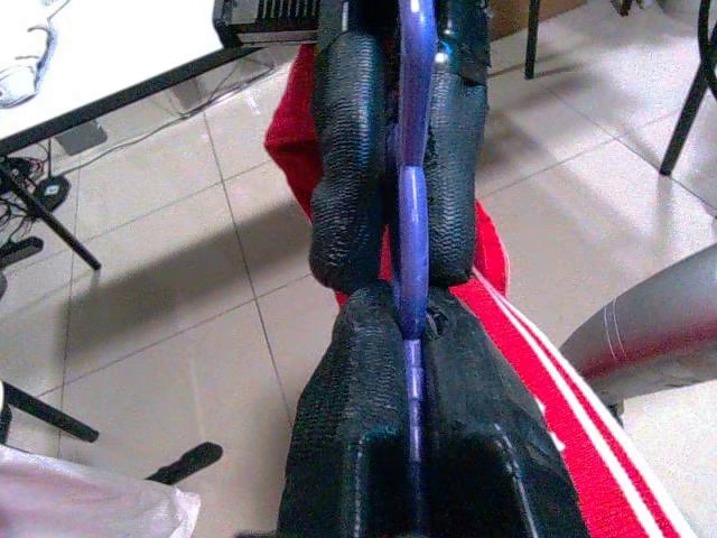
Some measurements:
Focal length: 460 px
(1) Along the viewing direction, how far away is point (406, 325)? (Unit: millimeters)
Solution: 76 mm
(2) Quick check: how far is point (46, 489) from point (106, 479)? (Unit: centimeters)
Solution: 10.8 cm
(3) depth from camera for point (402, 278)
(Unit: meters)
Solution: 0.077 m
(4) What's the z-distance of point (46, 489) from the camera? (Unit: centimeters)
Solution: 60.5 cm
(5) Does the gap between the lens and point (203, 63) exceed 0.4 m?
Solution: yes
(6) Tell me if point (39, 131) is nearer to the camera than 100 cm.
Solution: yes
